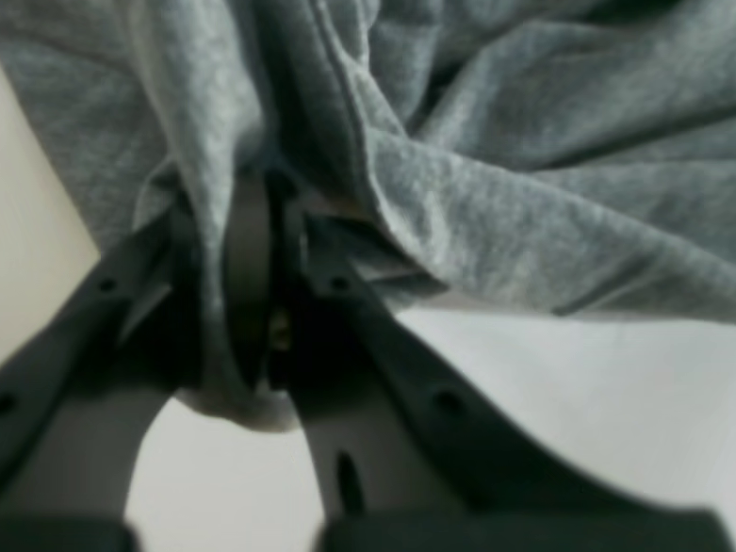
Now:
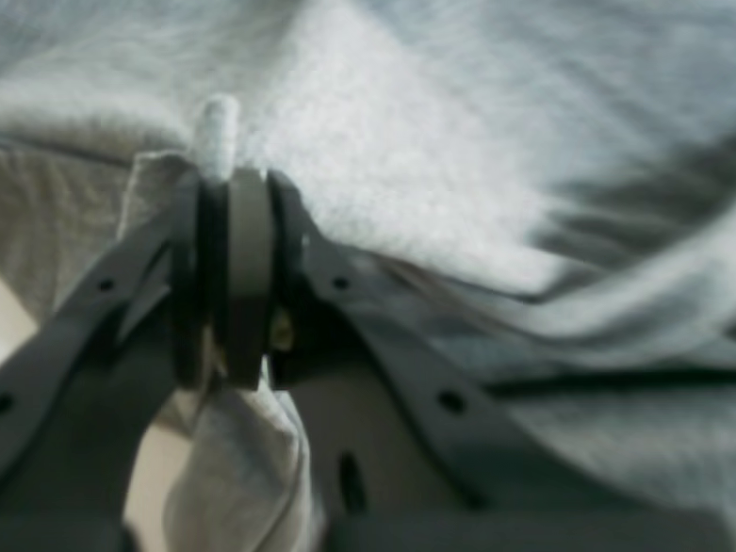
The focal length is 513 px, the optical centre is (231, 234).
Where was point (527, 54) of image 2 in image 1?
out of view
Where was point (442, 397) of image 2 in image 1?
on the gripper
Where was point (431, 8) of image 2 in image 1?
out of view
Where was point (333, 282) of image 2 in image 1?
on the gripper
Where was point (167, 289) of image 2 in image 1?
on the gripper
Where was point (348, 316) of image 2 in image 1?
on the gripper
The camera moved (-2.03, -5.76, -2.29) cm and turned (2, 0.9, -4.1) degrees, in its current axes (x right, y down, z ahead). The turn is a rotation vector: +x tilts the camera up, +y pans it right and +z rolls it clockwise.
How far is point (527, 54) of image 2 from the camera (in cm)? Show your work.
In image 1: out of view, so can't triangulate
Estimated depth ≈ 18.0 cm
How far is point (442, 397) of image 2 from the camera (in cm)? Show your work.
In image 1: it moves with the camera, so can't triangulate
Estimated depth ≈ 6.3 cm
